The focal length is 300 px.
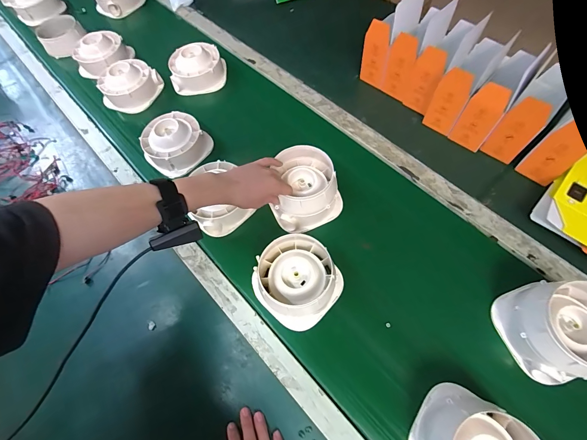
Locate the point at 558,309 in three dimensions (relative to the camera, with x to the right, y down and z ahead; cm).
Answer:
(38.5, 13.1, 43.1)

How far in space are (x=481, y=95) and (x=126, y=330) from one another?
2.496 feet

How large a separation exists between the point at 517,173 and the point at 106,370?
2.754 feet

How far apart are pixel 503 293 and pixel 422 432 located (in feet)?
0.858

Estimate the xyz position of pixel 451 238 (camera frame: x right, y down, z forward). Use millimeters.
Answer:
(297, 35, 559)

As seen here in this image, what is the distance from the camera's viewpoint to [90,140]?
0.707 m

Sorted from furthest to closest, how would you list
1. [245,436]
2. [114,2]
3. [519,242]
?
[114,2], [519,242], [245,436]

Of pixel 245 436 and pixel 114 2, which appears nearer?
pixel 245 436

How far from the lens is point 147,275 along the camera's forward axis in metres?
0.553

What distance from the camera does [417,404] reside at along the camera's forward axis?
438mm

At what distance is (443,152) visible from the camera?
2.029 feet

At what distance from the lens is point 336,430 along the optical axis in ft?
1.394

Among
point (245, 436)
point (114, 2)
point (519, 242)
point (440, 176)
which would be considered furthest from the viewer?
point (114, 2)

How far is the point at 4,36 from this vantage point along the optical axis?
90.5cm

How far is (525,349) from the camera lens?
17.43 inches

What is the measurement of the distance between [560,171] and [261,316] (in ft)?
1.928

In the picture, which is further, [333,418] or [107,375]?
[107,375]

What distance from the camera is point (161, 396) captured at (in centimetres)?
48.7

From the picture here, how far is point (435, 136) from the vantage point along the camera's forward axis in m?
0.637

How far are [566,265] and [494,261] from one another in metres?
0.111

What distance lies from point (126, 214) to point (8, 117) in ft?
2.204

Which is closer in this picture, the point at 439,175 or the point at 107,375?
the point at 107,375

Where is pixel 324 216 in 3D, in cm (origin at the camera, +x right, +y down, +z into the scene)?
(6.0, -0.6, 57.6)
